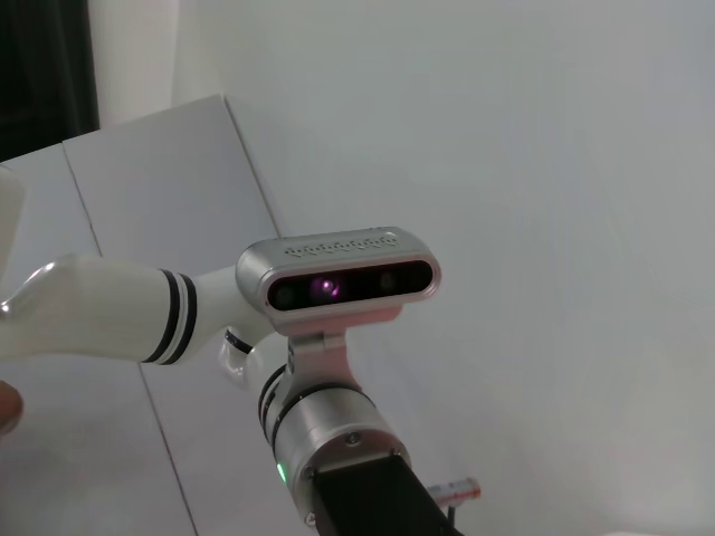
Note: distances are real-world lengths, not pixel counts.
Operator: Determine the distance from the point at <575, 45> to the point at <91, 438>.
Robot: About 40 inches.
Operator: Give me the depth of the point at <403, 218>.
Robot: About 40 inches.
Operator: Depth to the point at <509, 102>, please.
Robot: About 30 inches.
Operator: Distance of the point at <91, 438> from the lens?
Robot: About 47 inches.
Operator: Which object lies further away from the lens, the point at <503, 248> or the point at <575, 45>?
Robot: The point at <503, 248>.
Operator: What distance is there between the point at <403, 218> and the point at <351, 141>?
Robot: About 7 inches.
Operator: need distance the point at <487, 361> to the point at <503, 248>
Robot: About 7 inches.
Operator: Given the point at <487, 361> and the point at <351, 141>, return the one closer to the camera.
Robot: The point at <487, 361>.
